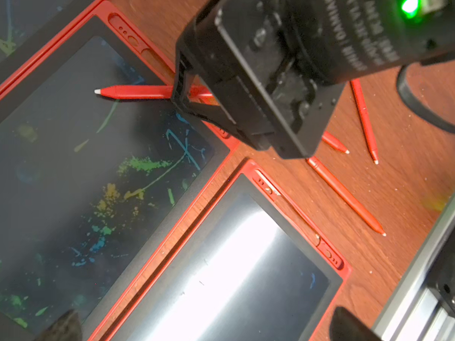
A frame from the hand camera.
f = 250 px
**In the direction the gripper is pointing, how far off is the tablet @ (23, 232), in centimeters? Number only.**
6.9

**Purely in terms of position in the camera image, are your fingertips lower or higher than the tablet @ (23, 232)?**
lower

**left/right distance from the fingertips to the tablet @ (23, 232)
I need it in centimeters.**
left 12.1

